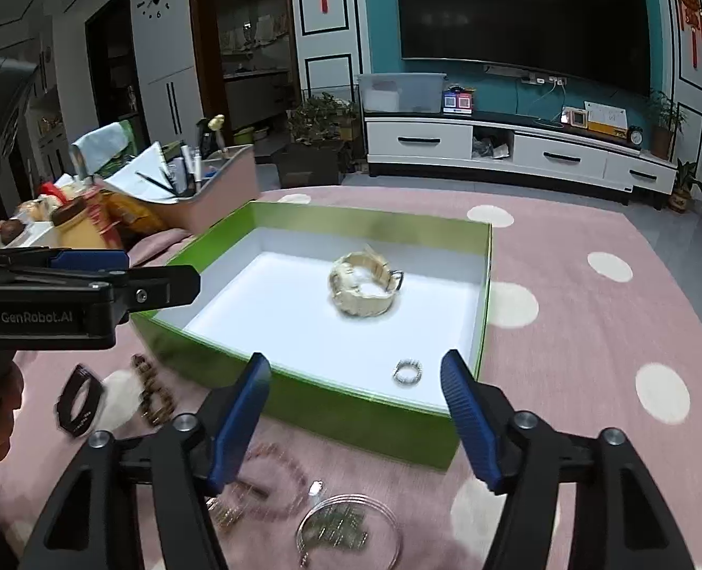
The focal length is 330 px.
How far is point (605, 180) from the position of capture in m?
1.401

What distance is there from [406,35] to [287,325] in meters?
1.975

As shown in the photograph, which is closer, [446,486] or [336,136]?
[446,486]

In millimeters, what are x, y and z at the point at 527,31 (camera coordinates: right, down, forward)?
(1024, -1468, 1252)

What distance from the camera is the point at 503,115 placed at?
1.594 m

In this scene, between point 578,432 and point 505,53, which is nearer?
point 578,432

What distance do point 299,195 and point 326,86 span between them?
1.731 m

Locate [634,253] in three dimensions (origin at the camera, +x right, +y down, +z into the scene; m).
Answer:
(0.411, -0.041, 0.338)

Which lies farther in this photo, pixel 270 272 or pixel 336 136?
pixel 336 136

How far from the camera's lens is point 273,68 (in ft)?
11.022

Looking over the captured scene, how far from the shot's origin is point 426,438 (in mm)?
155

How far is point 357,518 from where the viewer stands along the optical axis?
0.155m

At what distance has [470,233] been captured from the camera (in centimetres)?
29.0

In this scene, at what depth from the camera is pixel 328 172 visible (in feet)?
5.724

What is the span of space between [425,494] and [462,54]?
6.786 ft

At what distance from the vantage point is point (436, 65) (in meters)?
1.612

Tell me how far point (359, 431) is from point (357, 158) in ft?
6.546

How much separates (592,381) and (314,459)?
22.7cm

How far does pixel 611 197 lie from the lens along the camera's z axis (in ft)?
4.783

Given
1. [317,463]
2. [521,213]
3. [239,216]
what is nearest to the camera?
[317,463]

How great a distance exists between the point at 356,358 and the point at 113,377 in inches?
9.61

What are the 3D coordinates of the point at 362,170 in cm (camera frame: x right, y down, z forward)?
(6.8, -71.3, 195.7)

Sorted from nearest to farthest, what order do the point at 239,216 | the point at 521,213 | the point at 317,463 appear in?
the point at 317,463, the point at 239,216, the point at 521,213
